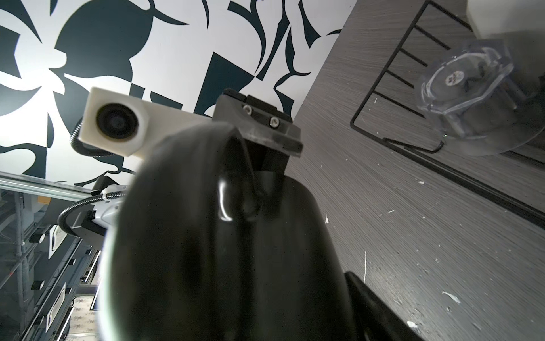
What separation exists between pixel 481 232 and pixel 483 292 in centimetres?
5.8

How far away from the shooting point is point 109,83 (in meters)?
0.485

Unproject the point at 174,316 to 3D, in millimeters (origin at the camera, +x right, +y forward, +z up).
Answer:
(-26, 56, -39)

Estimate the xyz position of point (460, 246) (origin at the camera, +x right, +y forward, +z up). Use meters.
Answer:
(0.235, 0.225, -0.082)

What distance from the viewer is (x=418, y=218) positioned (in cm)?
26.6

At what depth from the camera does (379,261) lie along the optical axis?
0.975 ft

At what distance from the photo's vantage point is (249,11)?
1.582 ft

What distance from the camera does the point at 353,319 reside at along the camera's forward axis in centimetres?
7.2

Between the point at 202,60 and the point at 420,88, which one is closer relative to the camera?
the point at 420,88

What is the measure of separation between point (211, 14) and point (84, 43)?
298mm

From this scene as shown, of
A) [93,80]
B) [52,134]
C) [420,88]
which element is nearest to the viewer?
[420,88]

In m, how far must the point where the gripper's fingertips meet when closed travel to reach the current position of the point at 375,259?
0.287

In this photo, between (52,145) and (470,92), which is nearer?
(470,92)

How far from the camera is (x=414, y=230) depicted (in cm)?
26.7

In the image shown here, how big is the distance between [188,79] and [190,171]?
0.536 m

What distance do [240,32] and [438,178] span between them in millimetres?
518

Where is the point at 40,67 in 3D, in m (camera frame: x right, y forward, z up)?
(-0.510, 0.438, 0.225)

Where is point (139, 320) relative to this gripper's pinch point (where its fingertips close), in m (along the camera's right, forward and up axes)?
(-0.033, -0.045, 0.014)

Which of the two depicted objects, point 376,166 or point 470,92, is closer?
point 470,92

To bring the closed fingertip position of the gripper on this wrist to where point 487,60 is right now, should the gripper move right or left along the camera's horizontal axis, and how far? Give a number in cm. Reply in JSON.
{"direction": "right", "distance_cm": 18.6}

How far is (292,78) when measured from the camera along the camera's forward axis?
23.34 inches

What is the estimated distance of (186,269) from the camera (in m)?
0.064

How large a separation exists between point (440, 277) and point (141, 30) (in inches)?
27.52

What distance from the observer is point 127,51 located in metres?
0.463

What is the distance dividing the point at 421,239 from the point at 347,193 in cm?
13.4

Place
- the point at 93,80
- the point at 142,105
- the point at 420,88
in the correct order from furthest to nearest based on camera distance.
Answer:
the point at 93,80 → the point at 420,88 → the point at 142,105

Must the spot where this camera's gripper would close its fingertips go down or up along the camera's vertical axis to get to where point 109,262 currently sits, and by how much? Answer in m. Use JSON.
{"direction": "up", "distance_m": 0.025}
